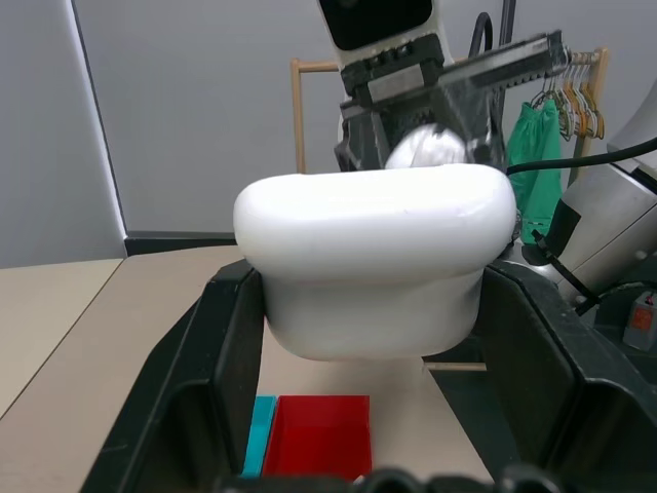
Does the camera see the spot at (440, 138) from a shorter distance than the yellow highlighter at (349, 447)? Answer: I don't see the yellow highlighter anywhere in the frame.
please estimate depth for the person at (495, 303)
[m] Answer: I can't spot any person.
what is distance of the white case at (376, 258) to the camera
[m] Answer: 0.076 metres
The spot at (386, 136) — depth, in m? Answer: 0.164 metres
